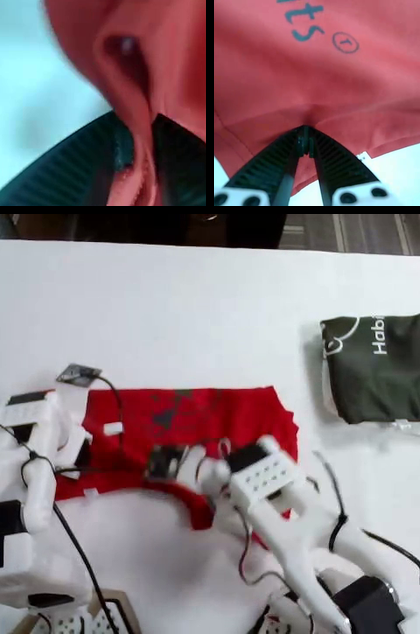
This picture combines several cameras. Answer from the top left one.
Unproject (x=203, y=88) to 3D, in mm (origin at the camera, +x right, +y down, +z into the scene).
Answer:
(35, -5, 135)

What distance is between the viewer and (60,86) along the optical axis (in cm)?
15.0

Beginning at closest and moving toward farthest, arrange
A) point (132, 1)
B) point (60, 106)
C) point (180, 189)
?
point (180, 189) → point (132, 1) → point (60, 106)

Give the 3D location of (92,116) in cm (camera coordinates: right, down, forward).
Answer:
(-0.4, 0.5, 15.5)

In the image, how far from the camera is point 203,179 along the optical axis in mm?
97

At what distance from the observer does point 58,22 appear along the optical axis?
5.06 inches

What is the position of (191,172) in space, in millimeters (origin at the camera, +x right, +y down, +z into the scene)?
(22, 18, 100)

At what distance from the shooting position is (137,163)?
13.2 centimetres

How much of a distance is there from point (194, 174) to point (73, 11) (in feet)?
0.21

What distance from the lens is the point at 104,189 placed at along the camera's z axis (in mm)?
112

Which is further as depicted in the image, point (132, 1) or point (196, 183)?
point (132, 1)

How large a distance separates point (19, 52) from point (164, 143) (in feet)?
0.21

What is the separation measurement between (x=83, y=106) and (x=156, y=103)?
3.1 cm

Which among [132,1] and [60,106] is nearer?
[132,1]

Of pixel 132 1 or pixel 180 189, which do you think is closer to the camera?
pixel 180 189

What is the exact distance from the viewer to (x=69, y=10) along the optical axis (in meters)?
0.13

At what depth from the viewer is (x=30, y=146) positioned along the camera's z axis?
16.7cm

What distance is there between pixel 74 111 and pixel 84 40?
0.04 metres

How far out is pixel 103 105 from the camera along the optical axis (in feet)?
0.50

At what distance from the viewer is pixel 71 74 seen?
0.15 metres

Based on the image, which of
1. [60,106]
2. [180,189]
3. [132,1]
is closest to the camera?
[180,189]

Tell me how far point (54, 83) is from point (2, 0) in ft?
0.11

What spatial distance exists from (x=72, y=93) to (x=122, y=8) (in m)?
0.04
